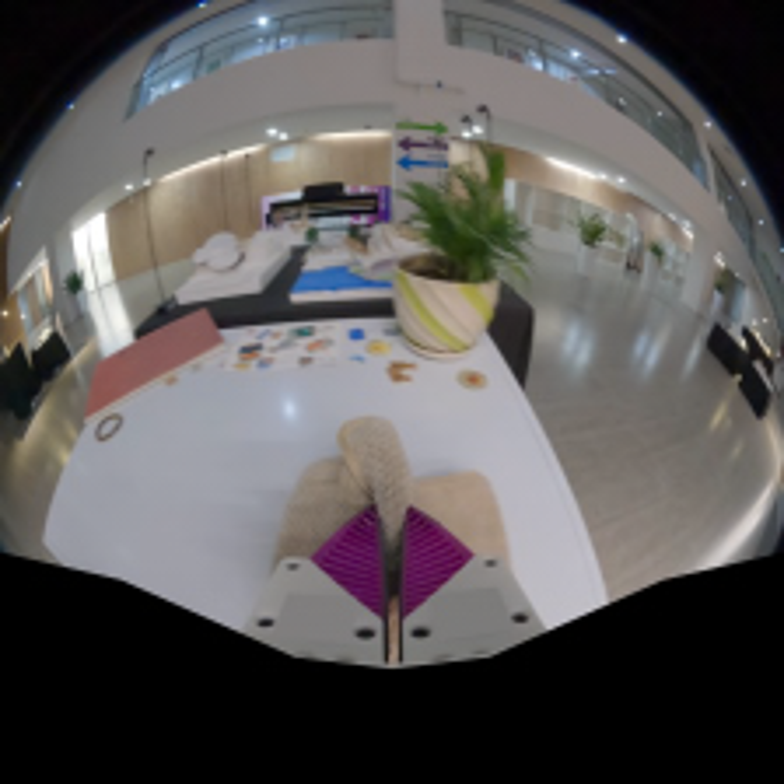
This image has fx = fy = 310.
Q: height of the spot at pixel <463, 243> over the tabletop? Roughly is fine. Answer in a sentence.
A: It's 20 cm up.
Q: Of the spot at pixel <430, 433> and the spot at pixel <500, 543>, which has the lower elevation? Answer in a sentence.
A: It's the spot at pixel <430, 433>.
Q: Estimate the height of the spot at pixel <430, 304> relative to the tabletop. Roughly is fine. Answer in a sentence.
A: Its height is 11 cm.
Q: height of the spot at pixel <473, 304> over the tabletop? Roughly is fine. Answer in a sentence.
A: It's 11 cm up.
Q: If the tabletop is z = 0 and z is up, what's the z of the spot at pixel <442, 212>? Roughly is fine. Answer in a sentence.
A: Its height is 24 cm.
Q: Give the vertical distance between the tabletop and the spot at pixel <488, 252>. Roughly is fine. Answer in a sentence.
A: Its height is 19 cm.
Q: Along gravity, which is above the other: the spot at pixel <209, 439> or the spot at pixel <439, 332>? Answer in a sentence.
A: It's the spot at pixel <439, 332>.
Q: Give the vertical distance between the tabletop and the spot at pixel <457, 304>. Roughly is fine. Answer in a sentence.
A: It's 12 cm up.
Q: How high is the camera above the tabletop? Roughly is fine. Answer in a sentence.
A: It's 30 cm up.
